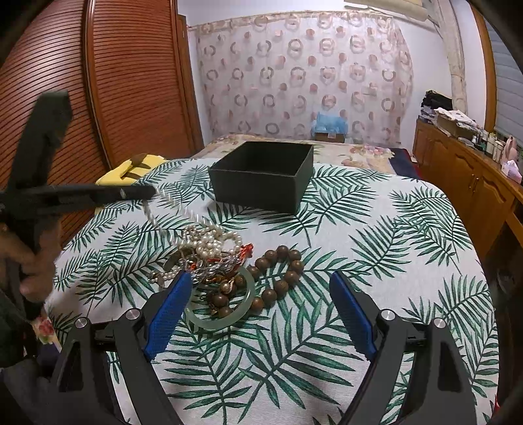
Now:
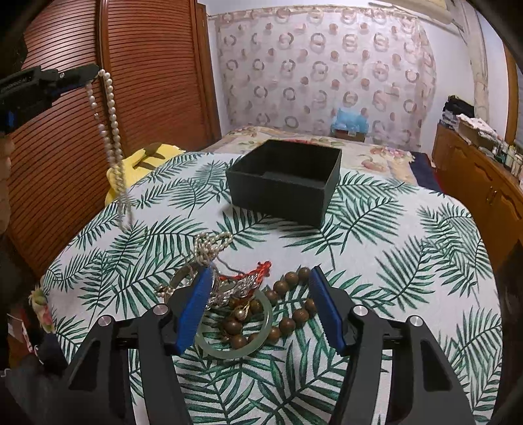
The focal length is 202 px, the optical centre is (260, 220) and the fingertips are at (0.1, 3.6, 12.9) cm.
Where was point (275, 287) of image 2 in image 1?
[256, 264]
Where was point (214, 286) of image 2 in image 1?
[201, 268]
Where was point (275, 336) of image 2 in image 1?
[258, 305]
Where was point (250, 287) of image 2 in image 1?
[234, 262]
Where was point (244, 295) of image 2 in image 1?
[228, 268]
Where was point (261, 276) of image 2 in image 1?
[244, 255]
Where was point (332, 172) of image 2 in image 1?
[304, 164]
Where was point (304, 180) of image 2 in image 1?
[280, 175]
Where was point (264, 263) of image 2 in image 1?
[247, 246]
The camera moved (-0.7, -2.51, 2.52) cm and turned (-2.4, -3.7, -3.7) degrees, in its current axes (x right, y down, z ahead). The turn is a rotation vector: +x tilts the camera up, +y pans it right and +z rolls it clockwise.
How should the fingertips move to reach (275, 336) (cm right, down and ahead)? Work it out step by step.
In image 1: (258, 305)
Lens distortion: too large to triangulate
Depth by eye ≈ 14.0 cm
Right of the camera ≈ 1.1 cm
Down from the camera ≈ 9.1 cm
From the fingertips = (right, down, depth) - fingertips = (1.1, 9.1, 14.0) - (0.1, 3.6, 12.9) = (1.0, 5.5, 1.1) cm
Would closing now pinch that exact spot? no
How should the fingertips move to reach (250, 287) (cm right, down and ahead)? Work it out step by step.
In image 1: (234, 262)
Lens distortion: small
Corrected for the turn = (234, 262) rotated by (2.4, 3.7, 3.7) degrees = (245, 252)
Disparity in y = 252 - 287 = -35 px
Pixels from centre = 252 - 220 = 32 px
Depth = (focal length × move down - pixels from centre × move ahead) / disparity = (202 × (-2.51) - 32 × 2.52) / (-35) = (-507.02 - 80.64) / (-35) = -587.66 / (-35) = 16.8 cm
Right of the camera ≈ -0.9 cm
Down from the camera ≈ 5.8 cm
From the fingertips = (right, down, depth) - fingertips = (-0.9, 5.8, 16.8) - (0.1, 3.6, 12.9) = (-1.0, 2.2, 3.9) cm
Would closing now pinch that exact spot? no
